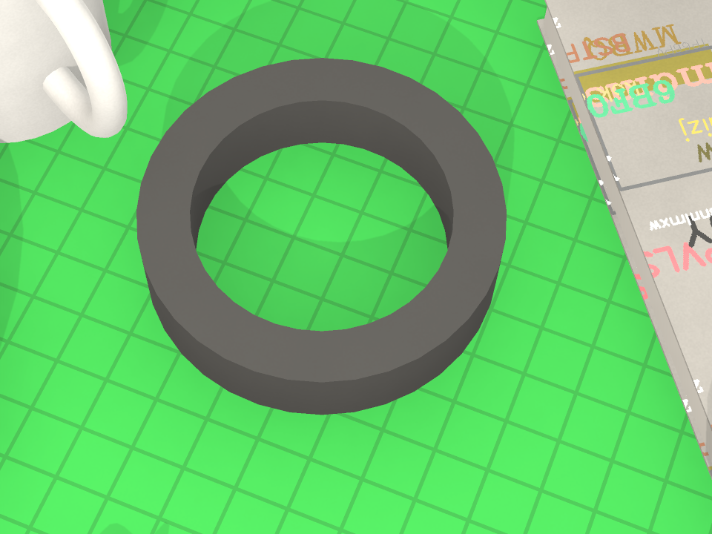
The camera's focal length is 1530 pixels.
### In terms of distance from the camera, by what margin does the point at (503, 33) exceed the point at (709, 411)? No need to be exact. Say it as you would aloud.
Three inches

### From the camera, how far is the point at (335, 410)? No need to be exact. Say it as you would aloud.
Seventeen inches

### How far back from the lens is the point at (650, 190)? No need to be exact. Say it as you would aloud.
Eighteen inches

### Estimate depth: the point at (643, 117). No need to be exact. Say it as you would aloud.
Eighteen inches

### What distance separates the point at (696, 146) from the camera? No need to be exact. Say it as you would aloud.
Eighteen inches

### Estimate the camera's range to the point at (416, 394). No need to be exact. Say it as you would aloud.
Seventeen inches

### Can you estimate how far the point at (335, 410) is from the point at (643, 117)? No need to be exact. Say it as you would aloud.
Five inches

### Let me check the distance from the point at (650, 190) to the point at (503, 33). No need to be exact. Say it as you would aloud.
Three inches

